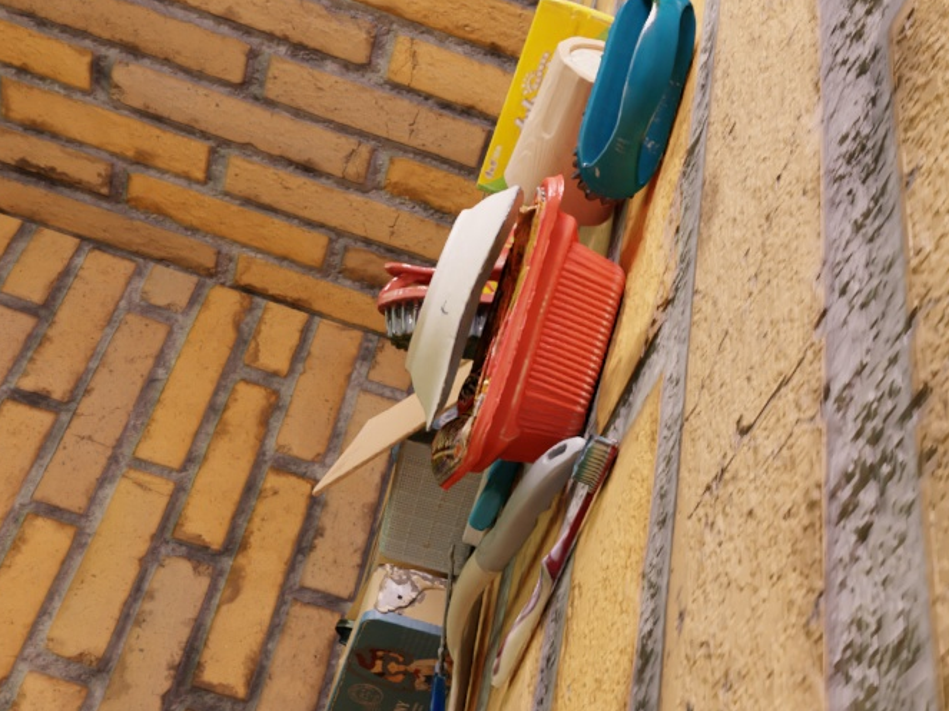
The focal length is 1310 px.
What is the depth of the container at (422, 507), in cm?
117.8
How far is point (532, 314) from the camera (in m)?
0.802
